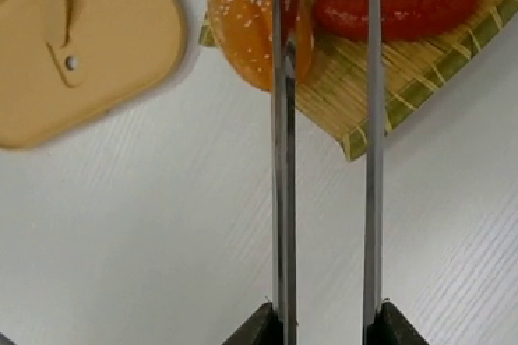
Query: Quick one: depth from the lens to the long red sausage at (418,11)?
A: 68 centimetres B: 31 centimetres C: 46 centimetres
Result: B: 31 centimetres
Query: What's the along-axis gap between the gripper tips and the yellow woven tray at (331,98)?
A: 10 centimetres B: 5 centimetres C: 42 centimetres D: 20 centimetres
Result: D: 20 centimetres
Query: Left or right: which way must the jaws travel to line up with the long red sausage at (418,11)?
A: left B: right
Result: B: right
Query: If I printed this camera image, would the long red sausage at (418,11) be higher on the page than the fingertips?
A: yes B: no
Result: A: yes
